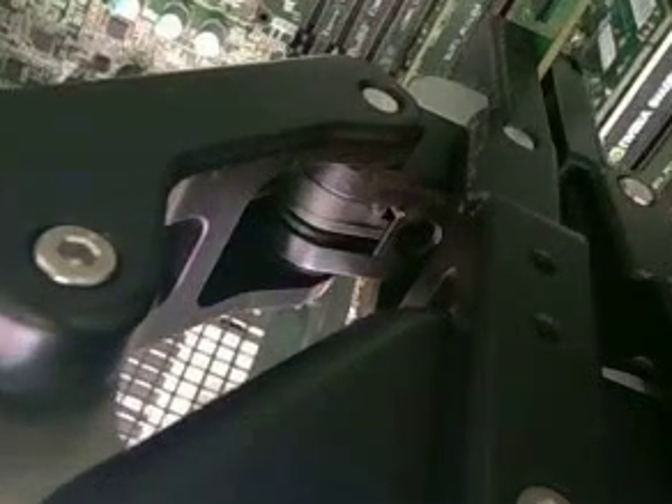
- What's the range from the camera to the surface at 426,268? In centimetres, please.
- About 10.8 centimetres.
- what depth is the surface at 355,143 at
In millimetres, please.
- 109 millimetres or so.
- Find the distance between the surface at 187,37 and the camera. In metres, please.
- I'd estimate 0.291 metres.
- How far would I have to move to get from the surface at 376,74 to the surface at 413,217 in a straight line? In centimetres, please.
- 2.1 centimetres or so.
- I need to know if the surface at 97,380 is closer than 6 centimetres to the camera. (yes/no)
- no
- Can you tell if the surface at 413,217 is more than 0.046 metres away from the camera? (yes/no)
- yes
